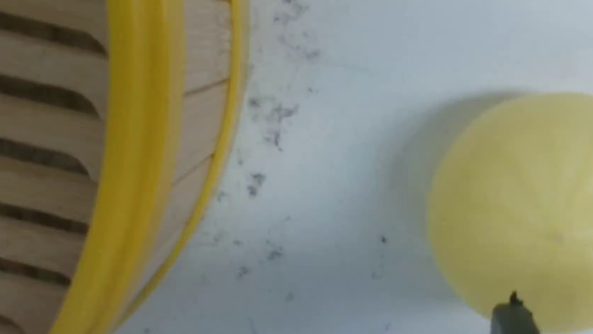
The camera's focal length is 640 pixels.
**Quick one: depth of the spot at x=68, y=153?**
Around 14.5 centimeters.

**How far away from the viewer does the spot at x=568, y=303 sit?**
Around 12.6 centimeters.

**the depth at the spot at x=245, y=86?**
Around 16.8 centimeters.

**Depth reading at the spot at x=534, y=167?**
Around 13.2 centimeters.

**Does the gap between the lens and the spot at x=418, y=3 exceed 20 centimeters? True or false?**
False.

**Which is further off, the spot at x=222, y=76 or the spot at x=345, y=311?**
The spot at x=345, y=311.

